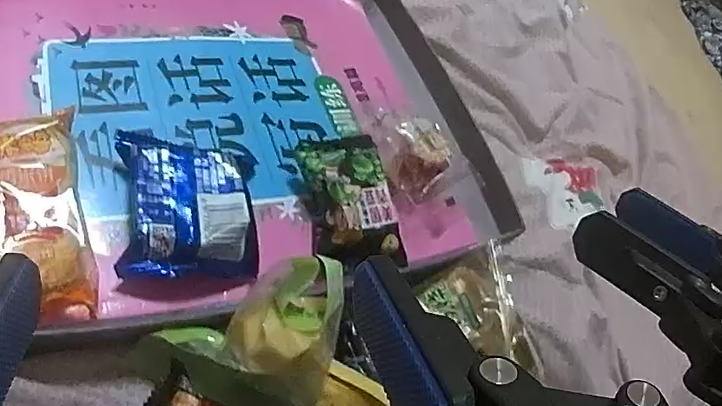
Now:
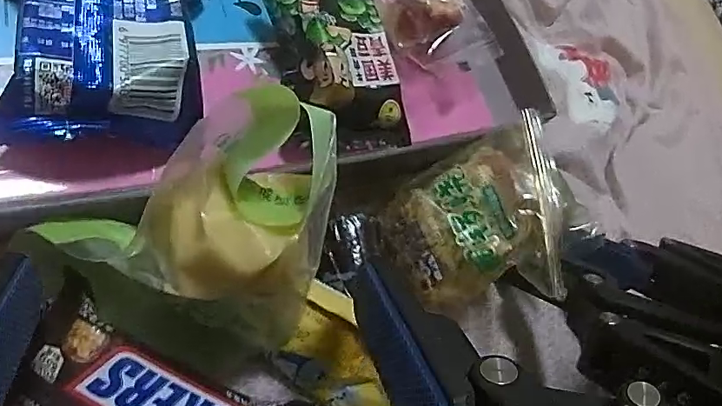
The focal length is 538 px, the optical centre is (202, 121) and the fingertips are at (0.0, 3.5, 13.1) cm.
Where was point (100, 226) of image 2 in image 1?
[199, 332]
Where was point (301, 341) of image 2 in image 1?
[326, 401]
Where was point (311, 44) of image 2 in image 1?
[332, 200]
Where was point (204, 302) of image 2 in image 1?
[262, 377]
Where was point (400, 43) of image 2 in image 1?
[401, 186]
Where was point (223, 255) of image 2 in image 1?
[276, 349]
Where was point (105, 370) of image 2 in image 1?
out of view
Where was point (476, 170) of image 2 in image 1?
[454, 283]
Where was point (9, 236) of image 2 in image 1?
[137, 339]
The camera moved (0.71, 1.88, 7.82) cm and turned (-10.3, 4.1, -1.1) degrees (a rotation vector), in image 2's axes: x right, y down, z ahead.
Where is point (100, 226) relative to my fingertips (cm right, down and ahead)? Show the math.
Match in image 1: (199, 332)
Lens distortion: small
Without the rotation = (199, 332) rotated by (10.3, -4.1, 1.1) degrees = (159, 227)
Shift in x = 159 - 100 = 59 px
Pixels from centre = 159 - 202 = -43 px
Depth = (focal length * move right - pixels from centre * move ahead) / shift = (538 * 0.71 - (-43) * 7.82) / 59 = (381.98 - (-336.26)) / 59 = 718.24 / 59 = 12.2 cm
Right of the camera = (x - centre x) * depth / focal length = (100 - 202) * 12.2 / 538 = -2.3 cm
Down from the camera = (y - centre y) * depth / focal length = (226 - 121) * 12.2 / 538 = 2.4 cm
Offset = (right, down, depth) - fingertips = (-2.3, 2.4, 12.2) - (0.0, 3.5, 13.1) = (-2.3, -1.1, -0.9) cm
If I closed now, would that point be between the fingertips? maybe
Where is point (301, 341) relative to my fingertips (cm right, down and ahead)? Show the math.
Match in image 1: (326, 401)
Lens distortion: too large to triangulate
Estimated depth: about 13.4 cm
Right of the camera: about 2.7 cm
Down from the camera: about 5.9 cm
Offset = (right, down, depth) - fingertips = (2.7, 5.9, 13.4) - (0.0, 3.5, 13.1) = (2.7, 2.4, 0.3) cm
If I closed now, would that point be between the fingertips? no
